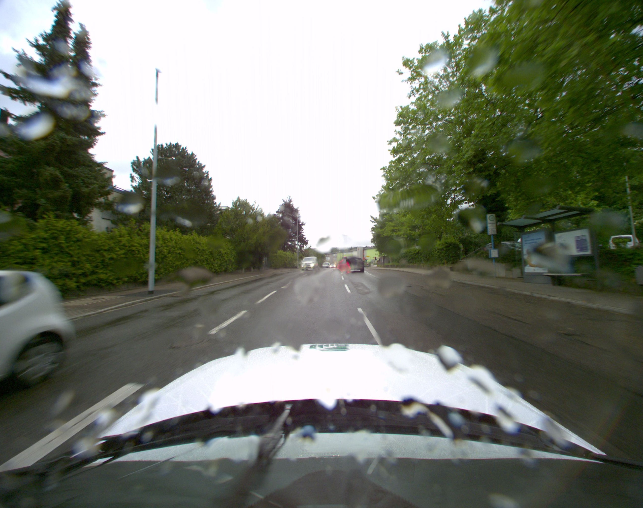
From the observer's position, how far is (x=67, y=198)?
928cm

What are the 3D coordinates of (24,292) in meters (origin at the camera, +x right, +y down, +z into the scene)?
(-3.54, 0.46, 2.83)

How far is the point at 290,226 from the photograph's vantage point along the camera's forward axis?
4985 centimetres

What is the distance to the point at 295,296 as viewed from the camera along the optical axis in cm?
914

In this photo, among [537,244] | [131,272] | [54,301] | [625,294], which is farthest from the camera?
[131,272]

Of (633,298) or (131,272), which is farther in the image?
(131,272)

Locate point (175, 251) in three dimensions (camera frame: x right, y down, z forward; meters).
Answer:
(-9.42, -0.06, 15.08)

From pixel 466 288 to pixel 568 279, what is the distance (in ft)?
11.7

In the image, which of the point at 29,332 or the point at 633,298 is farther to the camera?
the point at 633,298

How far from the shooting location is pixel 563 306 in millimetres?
6861

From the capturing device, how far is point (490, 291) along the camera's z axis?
10049 mm

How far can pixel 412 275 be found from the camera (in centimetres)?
1808

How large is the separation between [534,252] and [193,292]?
15.7 m

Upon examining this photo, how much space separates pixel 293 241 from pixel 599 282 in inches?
1842

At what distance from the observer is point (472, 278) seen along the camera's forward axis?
13.4 meters

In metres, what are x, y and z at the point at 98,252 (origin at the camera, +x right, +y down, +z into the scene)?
(-9.69, -0.01, 10.23)

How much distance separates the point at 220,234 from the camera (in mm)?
23020

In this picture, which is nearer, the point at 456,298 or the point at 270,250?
the point at 456,298

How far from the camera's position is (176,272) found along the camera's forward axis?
1541cm

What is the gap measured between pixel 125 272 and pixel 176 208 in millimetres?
11219

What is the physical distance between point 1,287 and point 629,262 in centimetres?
1487

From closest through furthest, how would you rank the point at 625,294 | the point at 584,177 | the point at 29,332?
the point at 29,332
the point at 625,294
the point at 584,177

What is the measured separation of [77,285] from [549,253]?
47.2 feet
